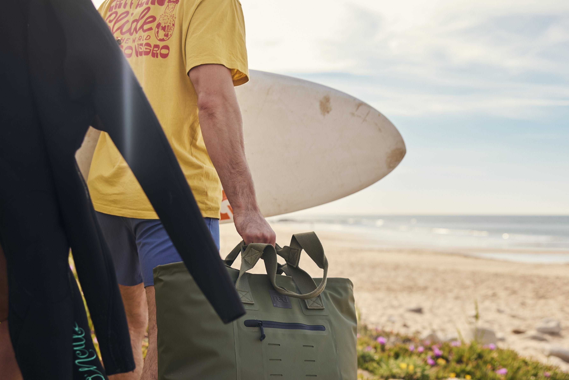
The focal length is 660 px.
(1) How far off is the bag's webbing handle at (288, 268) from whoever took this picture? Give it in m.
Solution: Approx. 1.613m.
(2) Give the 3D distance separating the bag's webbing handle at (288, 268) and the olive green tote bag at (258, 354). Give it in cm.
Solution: Approx. 25.6cm.
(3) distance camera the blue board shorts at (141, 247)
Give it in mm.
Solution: Approx. 1653mm.
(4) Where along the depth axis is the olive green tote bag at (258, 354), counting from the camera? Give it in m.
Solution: Approx. 1.455m.
